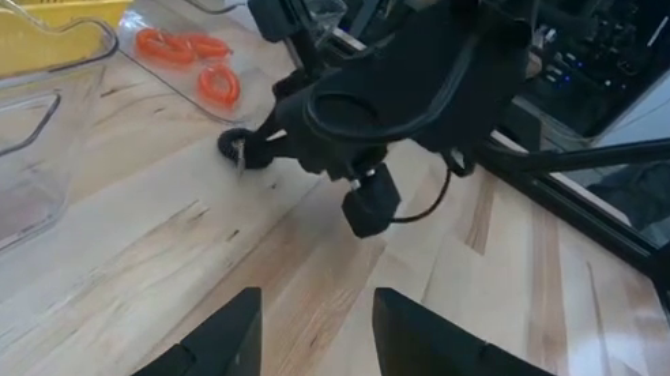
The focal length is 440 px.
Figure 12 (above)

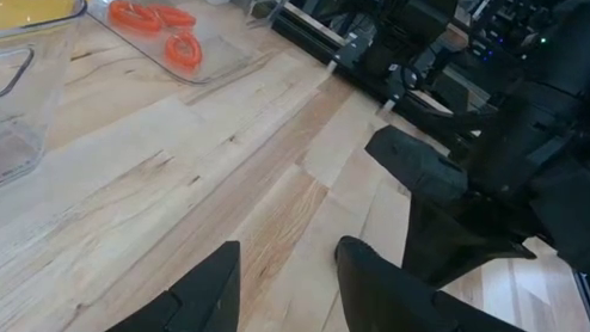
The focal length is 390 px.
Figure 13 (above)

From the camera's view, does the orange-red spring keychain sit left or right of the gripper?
left

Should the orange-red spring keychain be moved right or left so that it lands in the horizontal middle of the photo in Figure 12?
right

